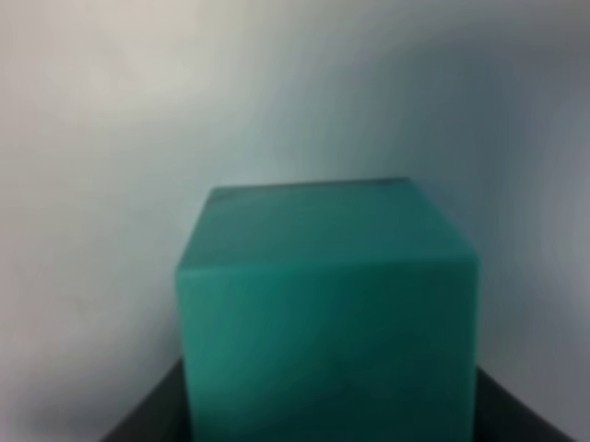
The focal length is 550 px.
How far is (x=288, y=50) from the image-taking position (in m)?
0.101

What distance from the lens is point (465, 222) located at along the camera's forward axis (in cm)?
11.4

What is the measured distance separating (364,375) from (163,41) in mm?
67

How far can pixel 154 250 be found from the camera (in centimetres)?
11.1

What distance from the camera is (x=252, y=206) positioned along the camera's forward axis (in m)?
0.101

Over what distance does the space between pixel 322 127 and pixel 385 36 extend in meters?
0.020

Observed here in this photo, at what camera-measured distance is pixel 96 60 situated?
10.0 centimetres

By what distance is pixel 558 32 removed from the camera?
0.340 feet

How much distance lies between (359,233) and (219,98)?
0.124ft

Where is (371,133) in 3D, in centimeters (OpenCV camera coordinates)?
(1.5, -1.8, 10.7)

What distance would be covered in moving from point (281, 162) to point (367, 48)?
0.026 meters

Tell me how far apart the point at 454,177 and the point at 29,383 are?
10.0 centimetres

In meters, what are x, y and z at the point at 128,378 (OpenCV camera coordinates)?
(-0.036, 0.033, 0.121)

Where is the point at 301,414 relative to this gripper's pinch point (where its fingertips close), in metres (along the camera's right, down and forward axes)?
(-0.003, -0.001, -0.034)

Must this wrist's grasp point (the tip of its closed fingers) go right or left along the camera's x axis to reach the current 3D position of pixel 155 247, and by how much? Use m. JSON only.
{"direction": "left", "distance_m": 0.032}

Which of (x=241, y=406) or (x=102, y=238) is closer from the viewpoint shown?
(x=241, y=406)

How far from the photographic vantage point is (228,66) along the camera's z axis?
0.101 meters

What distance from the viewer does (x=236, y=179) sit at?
0.108 meters

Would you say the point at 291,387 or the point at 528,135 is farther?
the point at 528,135

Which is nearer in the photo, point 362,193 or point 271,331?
point 271,331

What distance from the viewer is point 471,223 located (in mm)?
114

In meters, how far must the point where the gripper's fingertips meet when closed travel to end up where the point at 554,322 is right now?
0.052

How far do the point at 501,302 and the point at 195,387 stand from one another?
0.069 metres

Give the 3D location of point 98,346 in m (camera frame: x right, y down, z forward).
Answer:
(-0.041, 0.026, 0.118)
